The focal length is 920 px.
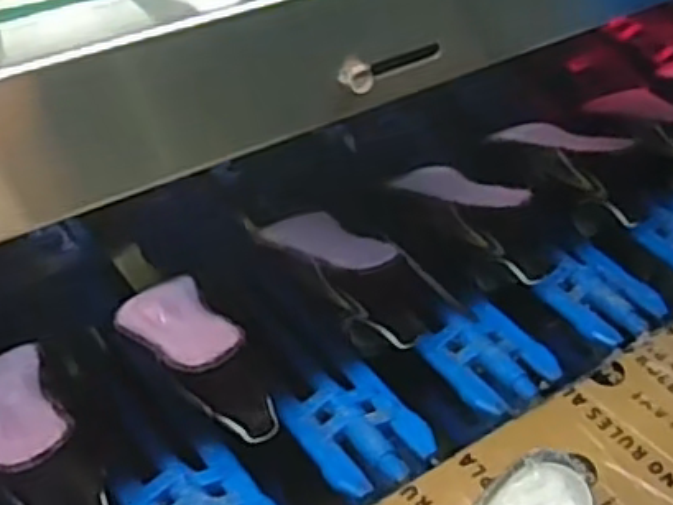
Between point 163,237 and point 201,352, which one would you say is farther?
point 163,237

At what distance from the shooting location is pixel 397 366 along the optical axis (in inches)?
41.97

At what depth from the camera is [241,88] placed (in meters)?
0.988

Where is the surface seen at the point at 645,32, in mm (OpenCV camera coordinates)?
(432, -310, 1250)

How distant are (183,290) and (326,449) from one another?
0.184 metres

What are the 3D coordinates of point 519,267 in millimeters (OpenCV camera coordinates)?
(171, 14, 845)

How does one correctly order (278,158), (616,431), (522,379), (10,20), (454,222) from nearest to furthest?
(10,20), (616,431), (522,379), (454,222), (278,158)

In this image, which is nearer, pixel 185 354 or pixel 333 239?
pixel 185 354

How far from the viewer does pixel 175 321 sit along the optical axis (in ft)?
2.522

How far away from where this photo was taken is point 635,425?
70.6cm

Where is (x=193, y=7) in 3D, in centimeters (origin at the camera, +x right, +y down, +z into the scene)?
(-7.3, -12.8, 51.1)

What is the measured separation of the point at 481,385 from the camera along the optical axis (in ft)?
2.618

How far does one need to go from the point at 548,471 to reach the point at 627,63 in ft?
2.381

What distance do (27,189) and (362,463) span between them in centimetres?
36.3

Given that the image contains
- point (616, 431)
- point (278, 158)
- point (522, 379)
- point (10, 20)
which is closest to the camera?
point (10, 20)

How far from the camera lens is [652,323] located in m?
0.839

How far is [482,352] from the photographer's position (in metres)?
0.822

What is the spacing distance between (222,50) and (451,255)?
313 millimetres

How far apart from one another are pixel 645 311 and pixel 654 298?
16mm

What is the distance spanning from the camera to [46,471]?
0.669m

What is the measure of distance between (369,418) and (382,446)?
30mm

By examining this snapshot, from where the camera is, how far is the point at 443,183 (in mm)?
895

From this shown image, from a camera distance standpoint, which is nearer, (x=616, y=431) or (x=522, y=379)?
(x=616, y=431)
